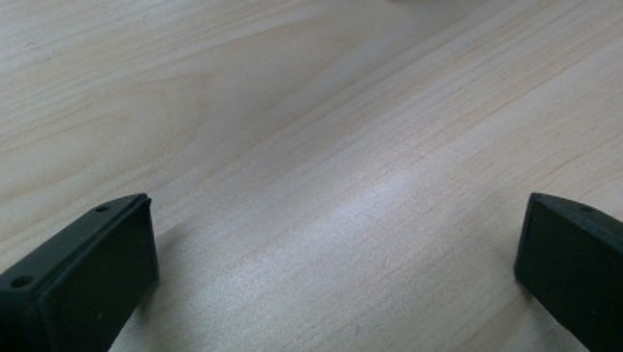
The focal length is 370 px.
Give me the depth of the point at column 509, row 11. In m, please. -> 0.148 meters
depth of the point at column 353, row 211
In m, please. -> 0.108 meters
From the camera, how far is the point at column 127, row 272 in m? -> 0.071 meters
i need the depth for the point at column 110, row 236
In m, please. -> 0.066 meters
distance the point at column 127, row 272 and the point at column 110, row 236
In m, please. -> 0.009 meters
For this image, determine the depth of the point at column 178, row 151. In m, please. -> 0.115 meters
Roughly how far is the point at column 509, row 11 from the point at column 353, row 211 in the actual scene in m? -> 0.107 meters
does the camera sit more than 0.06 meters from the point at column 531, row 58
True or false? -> true
